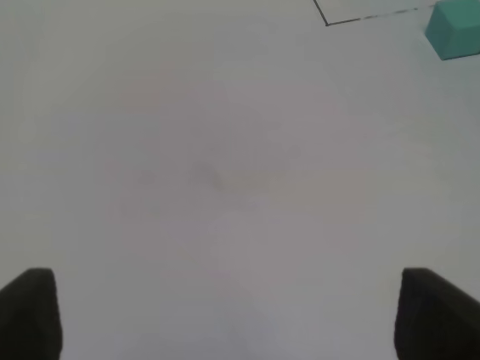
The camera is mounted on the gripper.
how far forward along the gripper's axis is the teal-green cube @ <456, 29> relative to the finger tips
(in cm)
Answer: 37.1 cm in the pointing direction.
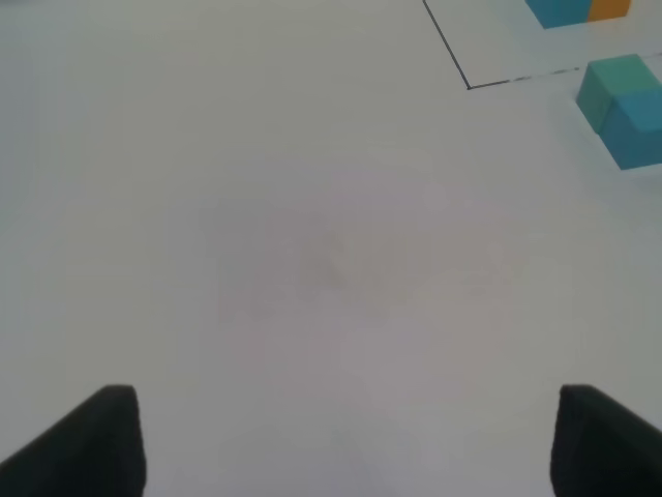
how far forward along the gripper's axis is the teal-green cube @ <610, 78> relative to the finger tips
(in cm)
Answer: 38.9 cm in the pointing direction.
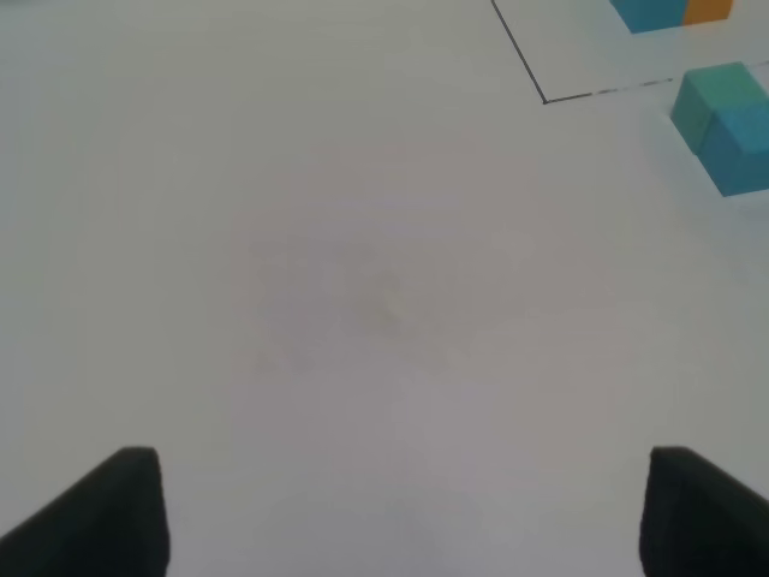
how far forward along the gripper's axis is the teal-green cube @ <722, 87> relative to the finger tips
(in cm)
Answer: 39.0 cm in the pointing direction.
